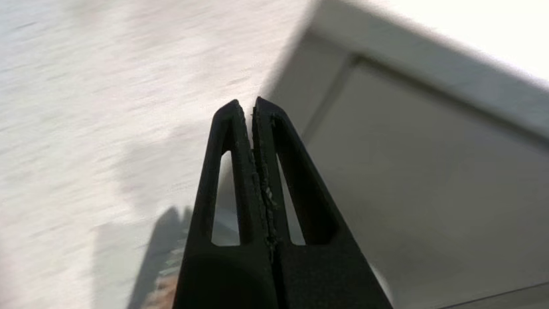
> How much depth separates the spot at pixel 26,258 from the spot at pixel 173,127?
3.8 cm.
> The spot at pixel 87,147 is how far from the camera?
19.7 cm.
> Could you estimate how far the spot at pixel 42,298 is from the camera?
16.6 cm.
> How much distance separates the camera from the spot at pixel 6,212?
17.8 cm.
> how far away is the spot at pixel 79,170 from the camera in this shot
19.2 cm.
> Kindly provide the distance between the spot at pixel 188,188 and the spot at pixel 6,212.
8.2 cm.
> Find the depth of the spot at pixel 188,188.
19.6 cm.
